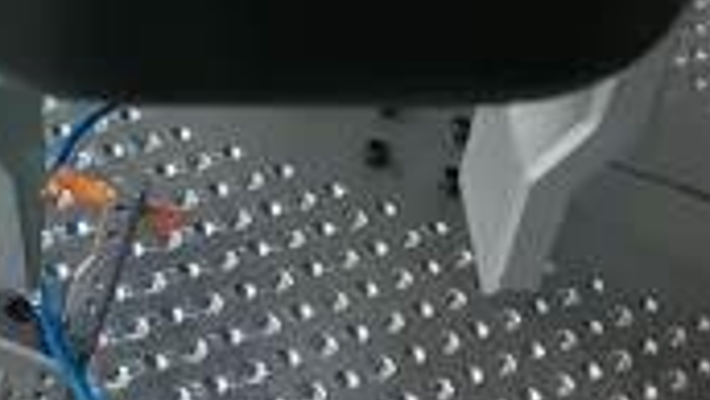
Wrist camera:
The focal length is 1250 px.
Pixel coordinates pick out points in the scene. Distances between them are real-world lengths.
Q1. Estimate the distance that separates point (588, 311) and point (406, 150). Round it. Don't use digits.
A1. nine centimetres

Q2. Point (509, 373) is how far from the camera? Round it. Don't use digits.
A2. forty-three centimetres

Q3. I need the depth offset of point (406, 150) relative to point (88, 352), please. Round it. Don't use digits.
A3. twenty-six centimetres

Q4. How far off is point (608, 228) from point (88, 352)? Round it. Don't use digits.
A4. thirty centimetres

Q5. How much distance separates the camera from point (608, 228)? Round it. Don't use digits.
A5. forty-nine centimetres

